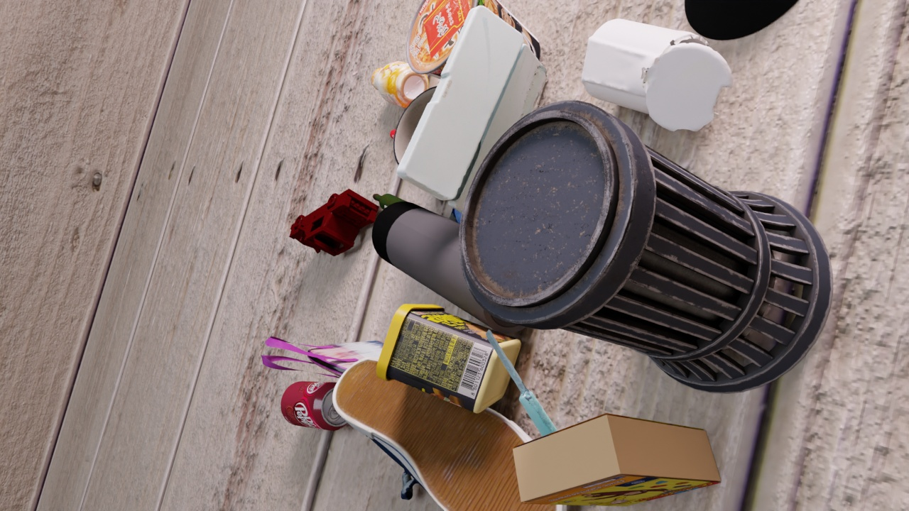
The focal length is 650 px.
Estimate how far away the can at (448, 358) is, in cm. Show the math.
Opposite edges: (387, 333), (510, 379)
Physical size parallel to the image plane ~ 12.8 cm
Size in pixels = sqrt((510 - 387)**2 + (379 - 333)**2) = 131 px
Depth = focal length * physical size / size in pixels = 650 * 12.8 / 131 = 63.5 cm
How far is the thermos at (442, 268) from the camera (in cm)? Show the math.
Opposite edges: (372, 230), (523, 328)
Physical size parallel to the image plane ~ 20.4 cm
Size in pixels = sqrt((523 - 372)**2 + (328 - 230)**2) = 180 px
Depth = focal length * physical size / size in pixels = 650 * 20.4 / 180 = 73.7 cm
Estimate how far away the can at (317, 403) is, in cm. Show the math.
Opposite edges: (282, 395), (346, 424)
Physical size parallel to the image plane ~ 9.8 cm
Size in pixels = sqrt((346 - 282)**2 + (424 - 395)**2) = 70 px
Depth = focal length * physical size / size in pixels = 650 * 9.8 / 70 = 91.0 cm
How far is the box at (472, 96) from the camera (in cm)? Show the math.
Opposite edges: (516, 28), (436, 198)
Physical size parallel to the image plane ~ 19.9 cm
Size in pixels = sqrt((516 - 436)**2 + (198 - 28)**2) = 188 px
Depth = focal length * physical size / size in pixels = 650 * 19.9 / 188 = 68.8 cm
